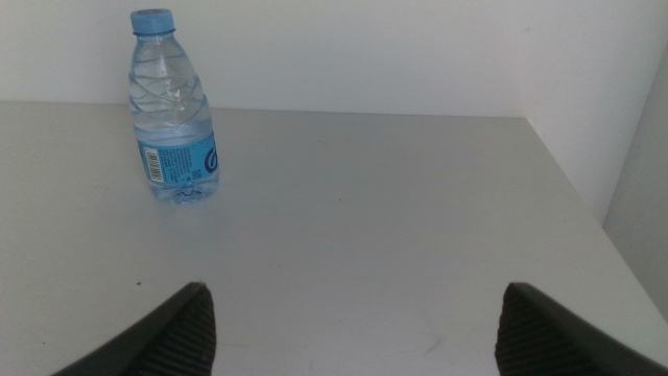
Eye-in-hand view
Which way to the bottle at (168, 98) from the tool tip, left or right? left
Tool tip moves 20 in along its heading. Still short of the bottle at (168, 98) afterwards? no
